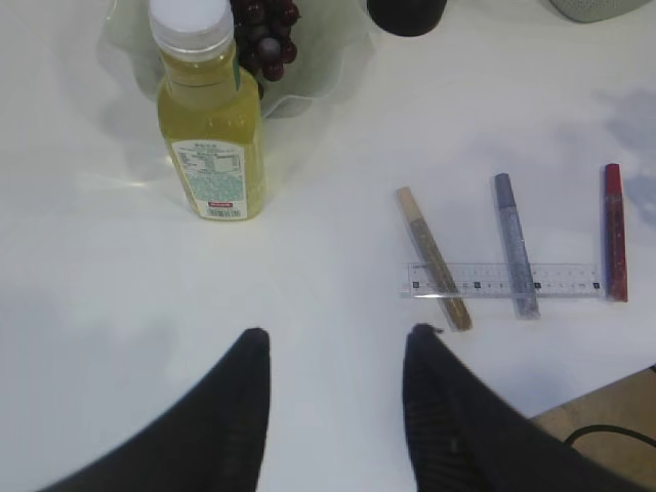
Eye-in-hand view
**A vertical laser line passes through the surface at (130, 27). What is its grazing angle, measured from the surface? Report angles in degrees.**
63

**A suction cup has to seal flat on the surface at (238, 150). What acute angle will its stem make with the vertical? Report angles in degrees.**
89

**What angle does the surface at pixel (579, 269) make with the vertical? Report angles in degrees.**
90

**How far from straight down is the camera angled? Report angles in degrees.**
21

